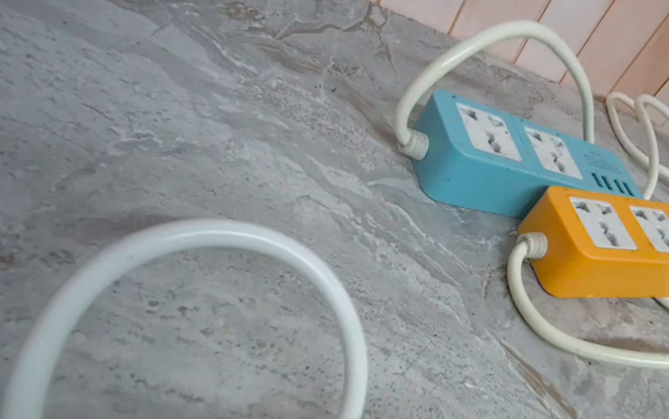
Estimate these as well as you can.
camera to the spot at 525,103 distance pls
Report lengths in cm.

It's roughly 37.8 cm from the lens.

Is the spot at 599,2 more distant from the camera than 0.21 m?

yes

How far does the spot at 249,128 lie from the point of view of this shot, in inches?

It's 9.4 in away.

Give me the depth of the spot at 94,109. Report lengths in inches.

8.4 in.

